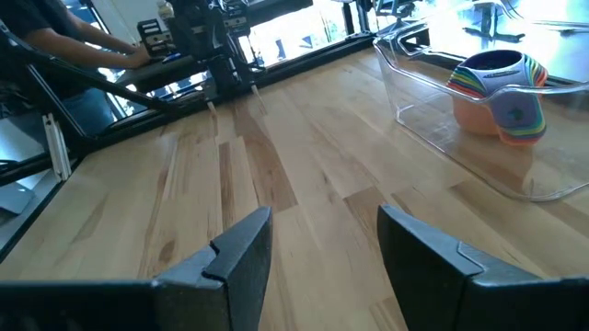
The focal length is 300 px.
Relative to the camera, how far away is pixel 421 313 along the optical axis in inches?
3.00

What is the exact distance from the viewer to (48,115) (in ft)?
2.025

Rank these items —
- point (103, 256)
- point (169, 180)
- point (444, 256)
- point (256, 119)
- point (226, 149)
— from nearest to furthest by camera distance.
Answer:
1. point (444, 256)
2. point (103, 256)
3. point (169, 180)
4. point (226, 149)
5. point (256, 119)

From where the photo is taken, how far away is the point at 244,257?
0.222 feet

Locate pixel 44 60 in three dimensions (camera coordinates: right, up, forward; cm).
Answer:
(-50.0, 20.7, 57.6)

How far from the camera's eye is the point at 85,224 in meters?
0.424

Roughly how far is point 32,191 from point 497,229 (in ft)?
2.521

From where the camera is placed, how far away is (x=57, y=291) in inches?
1.34

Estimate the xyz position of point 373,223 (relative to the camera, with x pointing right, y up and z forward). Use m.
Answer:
(0.068, -0.053, 0.276)

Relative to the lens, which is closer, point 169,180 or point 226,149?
point 169,180

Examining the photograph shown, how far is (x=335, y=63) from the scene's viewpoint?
27.45 inches

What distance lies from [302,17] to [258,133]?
0.849 m

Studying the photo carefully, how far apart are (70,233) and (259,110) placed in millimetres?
364

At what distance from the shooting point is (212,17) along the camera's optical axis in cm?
49.9

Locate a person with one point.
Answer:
[55,37]

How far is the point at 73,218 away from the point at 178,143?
20.7cm
